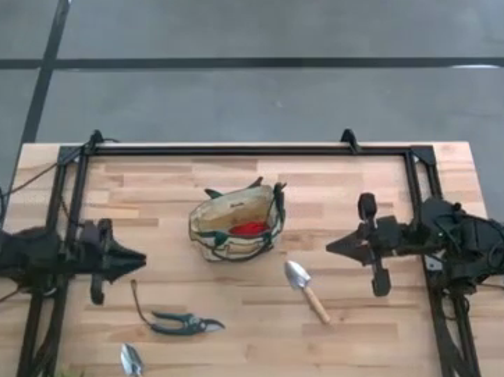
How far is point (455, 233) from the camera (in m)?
0.77
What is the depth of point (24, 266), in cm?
80.1
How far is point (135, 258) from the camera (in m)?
0.90
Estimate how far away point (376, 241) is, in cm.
82.3
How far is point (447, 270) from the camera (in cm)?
92.1
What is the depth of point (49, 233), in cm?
77.7
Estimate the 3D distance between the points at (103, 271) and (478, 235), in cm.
68.3
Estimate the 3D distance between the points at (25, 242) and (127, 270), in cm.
19.8
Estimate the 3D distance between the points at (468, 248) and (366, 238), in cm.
17.1
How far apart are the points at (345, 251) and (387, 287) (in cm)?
9.8
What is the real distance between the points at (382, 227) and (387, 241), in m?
0.03
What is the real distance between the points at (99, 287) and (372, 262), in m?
0.50
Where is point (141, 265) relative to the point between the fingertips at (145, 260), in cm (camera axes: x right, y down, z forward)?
-0.5, 0.7, -1.5
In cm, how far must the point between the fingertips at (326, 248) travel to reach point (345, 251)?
3.7
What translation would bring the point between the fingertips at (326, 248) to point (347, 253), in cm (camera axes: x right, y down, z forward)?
3.7, 1.0, -0.8
